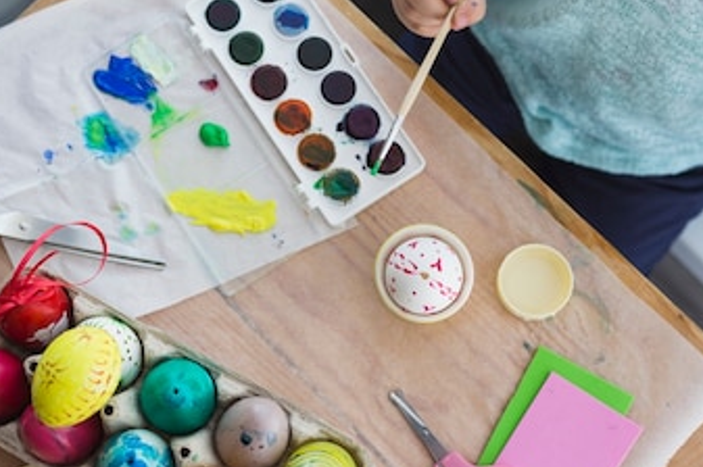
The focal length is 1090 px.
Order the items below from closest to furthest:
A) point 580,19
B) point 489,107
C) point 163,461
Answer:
point 163,461, point 580,19, point 489,107

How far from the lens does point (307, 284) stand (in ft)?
2.62

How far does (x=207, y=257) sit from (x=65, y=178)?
12cm

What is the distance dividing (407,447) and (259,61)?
31cm

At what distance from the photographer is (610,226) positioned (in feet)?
3.32

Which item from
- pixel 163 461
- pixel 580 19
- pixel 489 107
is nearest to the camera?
pixel 163 461

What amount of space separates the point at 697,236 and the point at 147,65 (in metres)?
0.54

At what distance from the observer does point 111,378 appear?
69 centimetres

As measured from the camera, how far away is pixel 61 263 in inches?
31.2

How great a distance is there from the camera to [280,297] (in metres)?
0.79

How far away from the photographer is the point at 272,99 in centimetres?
82

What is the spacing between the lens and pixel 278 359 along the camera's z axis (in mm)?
783

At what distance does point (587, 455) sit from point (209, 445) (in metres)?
0.27

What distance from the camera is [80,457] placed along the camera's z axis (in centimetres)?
72

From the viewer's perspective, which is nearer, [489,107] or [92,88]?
[92,88]

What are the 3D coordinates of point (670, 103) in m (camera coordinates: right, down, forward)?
(0.25, -0.10, 0.88)

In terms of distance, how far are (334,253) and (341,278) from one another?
2cm

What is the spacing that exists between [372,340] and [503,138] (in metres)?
0.31

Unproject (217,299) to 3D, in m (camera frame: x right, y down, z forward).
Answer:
(-0.10, 0.05, 0.79)

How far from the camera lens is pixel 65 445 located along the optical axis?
27.9 inches

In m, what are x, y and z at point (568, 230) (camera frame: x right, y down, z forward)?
(0.16, 0.00, 0.80)

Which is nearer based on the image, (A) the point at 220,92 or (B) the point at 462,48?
(A) the point at 220,92

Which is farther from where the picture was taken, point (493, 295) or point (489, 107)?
point (489, 107)
